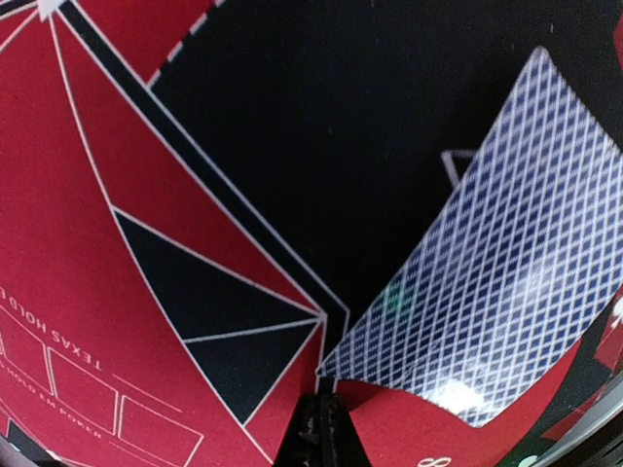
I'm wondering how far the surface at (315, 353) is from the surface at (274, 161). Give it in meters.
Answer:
0.05 m.
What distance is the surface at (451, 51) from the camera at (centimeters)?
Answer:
5 cm.
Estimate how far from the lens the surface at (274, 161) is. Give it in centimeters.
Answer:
6 cm.
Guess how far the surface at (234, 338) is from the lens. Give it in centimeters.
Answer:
8 cm.
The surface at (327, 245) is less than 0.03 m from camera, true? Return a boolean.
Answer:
False
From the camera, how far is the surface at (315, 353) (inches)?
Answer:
3 in.
